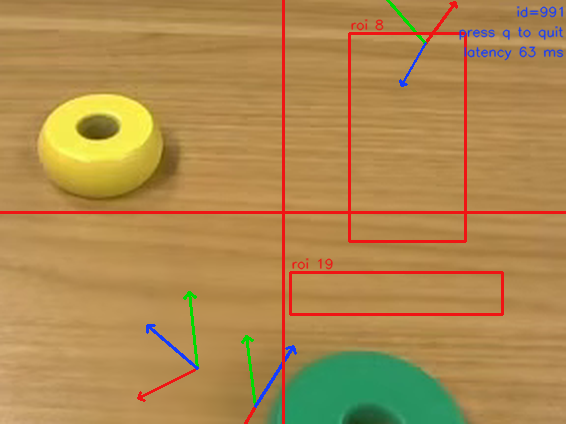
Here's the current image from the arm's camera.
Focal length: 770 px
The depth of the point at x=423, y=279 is twenty-eight centimetres.
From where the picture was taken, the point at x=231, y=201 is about thirty centimetres away.
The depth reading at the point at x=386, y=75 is thirty-seven centimetres.
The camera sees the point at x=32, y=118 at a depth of thirty-three centimetres.
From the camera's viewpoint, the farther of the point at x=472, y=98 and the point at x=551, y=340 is the point at x=472, y=98.
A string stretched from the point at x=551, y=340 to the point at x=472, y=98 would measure fourteen centimetres.
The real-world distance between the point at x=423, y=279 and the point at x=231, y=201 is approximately eight centimetres.
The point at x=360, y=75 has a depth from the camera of thirty-seven centimetres.
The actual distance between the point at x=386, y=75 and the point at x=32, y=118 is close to seventeen centimetres.
